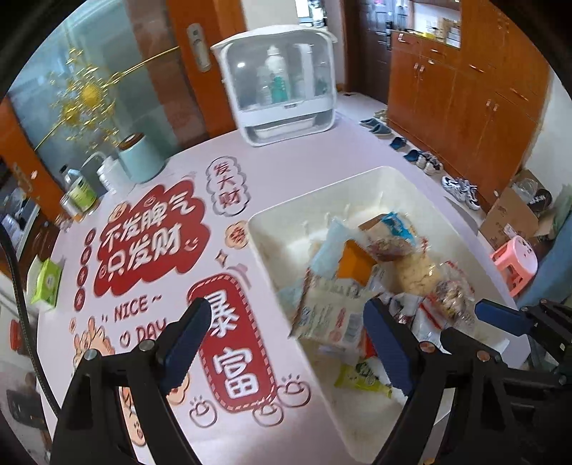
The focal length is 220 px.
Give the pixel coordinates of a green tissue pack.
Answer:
(47, 283)

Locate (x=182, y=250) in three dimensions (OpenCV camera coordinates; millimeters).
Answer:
(-186, 15, 371)

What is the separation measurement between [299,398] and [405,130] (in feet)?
7.194

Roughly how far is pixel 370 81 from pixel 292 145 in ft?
9.145

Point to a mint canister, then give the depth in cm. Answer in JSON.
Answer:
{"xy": [141, 157], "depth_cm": 47.3}

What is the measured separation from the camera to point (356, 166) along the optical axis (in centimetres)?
43.6

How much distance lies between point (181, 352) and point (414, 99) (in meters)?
2.118

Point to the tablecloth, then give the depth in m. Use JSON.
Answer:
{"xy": [150, 229], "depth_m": 0.417}

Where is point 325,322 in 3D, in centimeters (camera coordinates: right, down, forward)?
(3.6, 7.0, 18.1)

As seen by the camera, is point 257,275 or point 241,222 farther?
point 241,222

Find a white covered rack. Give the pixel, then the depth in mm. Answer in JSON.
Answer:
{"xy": [282, 82], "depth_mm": 418}

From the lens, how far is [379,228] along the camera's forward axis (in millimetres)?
328

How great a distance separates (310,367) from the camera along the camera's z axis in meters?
0.171

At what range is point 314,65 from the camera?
0.375 m

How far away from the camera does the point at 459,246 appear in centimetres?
22.0

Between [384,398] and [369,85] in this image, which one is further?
[369,85]

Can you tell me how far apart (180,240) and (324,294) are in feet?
1.009

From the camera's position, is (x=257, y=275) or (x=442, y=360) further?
(x=257, y=275)

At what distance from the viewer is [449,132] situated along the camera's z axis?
118.0cm

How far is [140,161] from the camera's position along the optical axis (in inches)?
18.72

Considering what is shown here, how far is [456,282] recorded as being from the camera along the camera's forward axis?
0.188 metres
